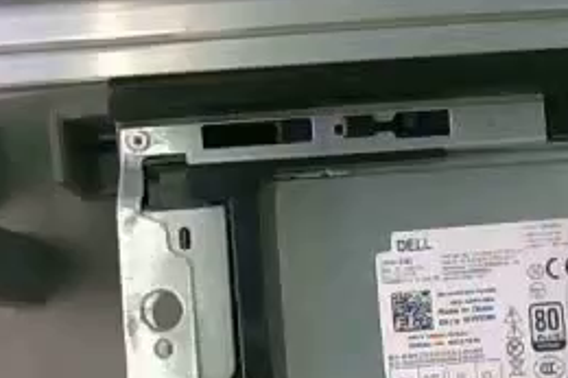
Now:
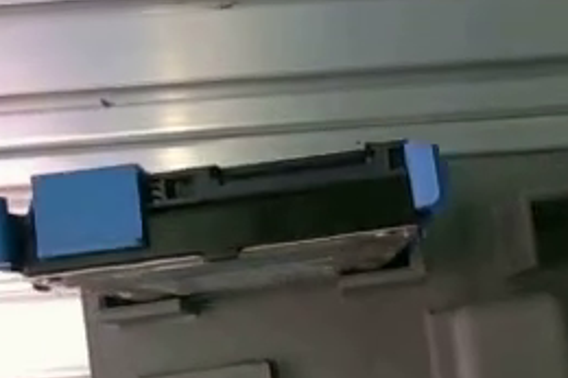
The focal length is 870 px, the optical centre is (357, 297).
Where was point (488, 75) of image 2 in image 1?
[80, 6]
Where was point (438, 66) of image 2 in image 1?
out of view
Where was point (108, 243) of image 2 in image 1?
out of view
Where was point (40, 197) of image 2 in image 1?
out of view
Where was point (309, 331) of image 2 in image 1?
out of view
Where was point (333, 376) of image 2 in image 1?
out of view
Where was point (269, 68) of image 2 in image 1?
out of view
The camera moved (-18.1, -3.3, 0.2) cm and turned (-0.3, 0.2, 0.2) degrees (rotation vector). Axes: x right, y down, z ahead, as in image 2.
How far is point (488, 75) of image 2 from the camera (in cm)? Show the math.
In image 1: (80, 6)
Lens distortion: small
Without the rotation = (80, 6) rotated by (0.3, -0.2, -0.2) degrees = (75, 2)
Shift in x = 75 − 488 = -413 px
Pixels from centre = 75 − 357 = -282 px
Depth = (focal length × move right − pixels from centre × move ahead) ÷ shift = (870 × (-18.1) − (-282) × 0.2) ÷ (-413) = (-15747 − (-56.4)) ÷ (-413) = -15690.6 ÷ (-413) = 38.0 cm
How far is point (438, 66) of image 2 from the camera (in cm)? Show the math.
In image 1: out of view, so can't triangulate
Estimated depth ≈ 37.7 cm
